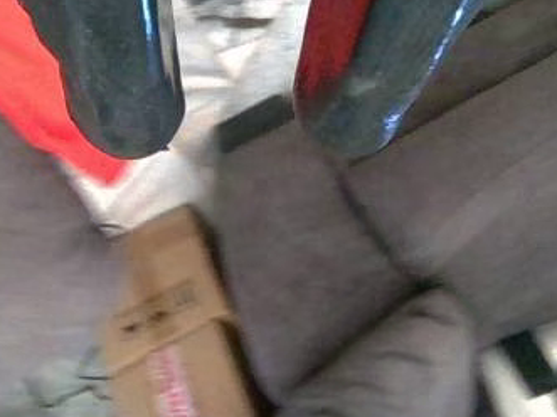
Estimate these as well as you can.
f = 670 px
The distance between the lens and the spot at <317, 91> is 0.091 m.
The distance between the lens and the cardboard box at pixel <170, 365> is 1.105 m.
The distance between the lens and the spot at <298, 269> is 0.924 m.
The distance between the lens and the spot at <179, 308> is 1.142 m.
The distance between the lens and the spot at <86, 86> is 0.074 m.
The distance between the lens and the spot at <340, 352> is 0.869 m.
